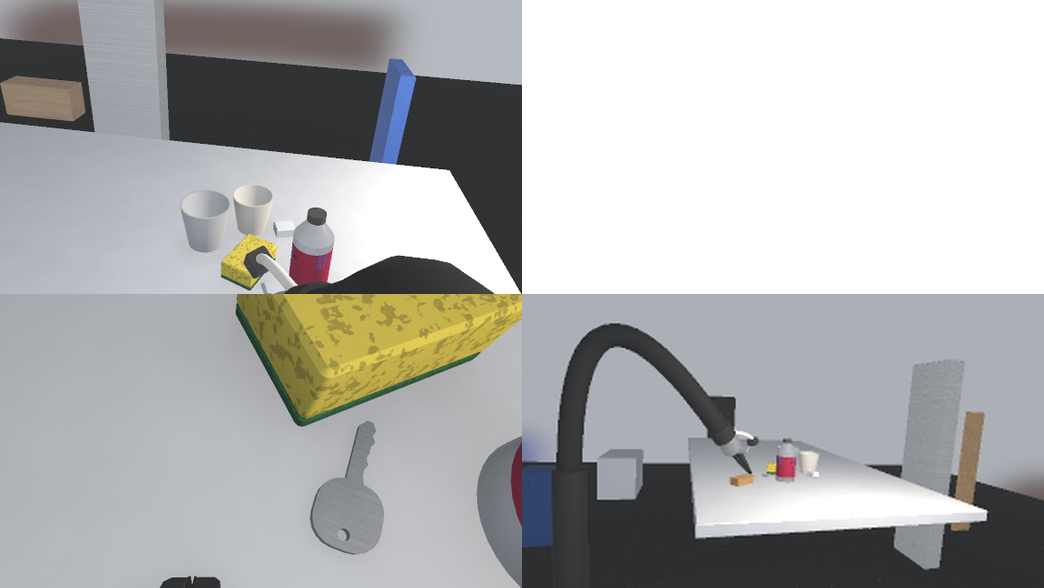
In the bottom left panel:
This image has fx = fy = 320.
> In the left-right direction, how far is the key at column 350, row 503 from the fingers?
It comes to 4.9 cm right.
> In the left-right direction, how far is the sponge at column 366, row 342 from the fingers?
It comes to 5.0 cm right.
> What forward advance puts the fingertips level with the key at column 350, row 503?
About 2.0 cm, forward only.
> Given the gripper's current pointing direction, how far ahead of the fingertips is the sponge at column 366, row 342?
Something like 2.4 cm.
